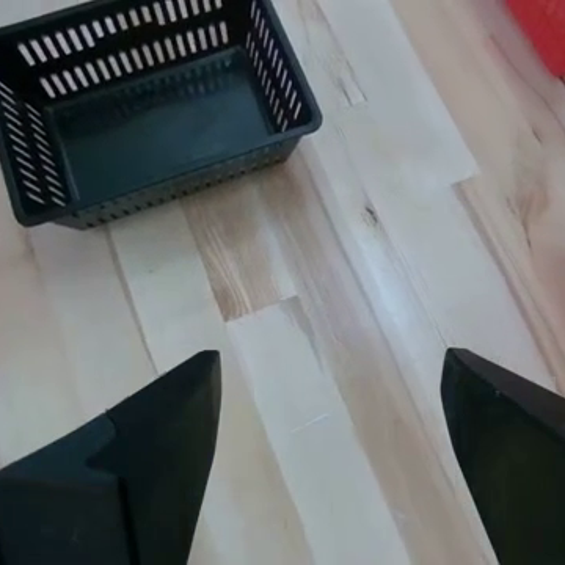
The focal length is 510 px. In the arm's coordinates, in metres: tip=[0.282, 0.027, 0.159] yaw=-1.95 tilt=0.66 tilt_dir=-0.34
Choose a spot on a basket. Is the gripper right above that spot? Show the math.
Basket: pixel (148, 96)
Where the gripper would land: (313, 414)
Gap right in the picture ≈ -0.101 m
Gap up in the picture ≈ 0.192 m
Picture right, in the arm's axes = (cos(yaw), sin(yaw)) = (cos(-1.95), sin(-1.95)) = (-0.370, -0.929)
Picture up, in the arm's axes = (-sin(yaw), cos(yaw)) = (0.929, -0.370)
Move = gap right · picture right + gap up · picture up = -0.101 · (-0.370, -0.929) + 0.192 · (0.929, -0.370) = (0.216, 0.023) m
Target = tip + move = (0.282, 0.027) + (0.216, 0.023) = (0.498, 0.050) m
Length of the move = √(0.216² + 0.023²) = 0.217 m
Lined up (within 0.02 m)? 0.217 ≥ 0.02, so no
